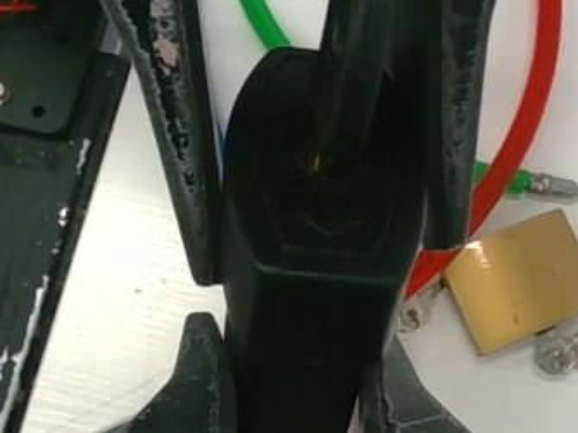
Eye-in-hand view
Pixel (552, 56) or pixel (339, 128), which one's closer?
Answer: Pixel (339, 128).
Depth reading at pixel (118, 202)?
Answer: Approx. 36 cm.
Report the depth value at pixel (7, 145).
Answer: Approx. 36 cm.
Am I right that pixel (347, 221) is closer to the camera than pixel (130, 218), or not? Write 1 for yes and 0 for no.
Answer: 1
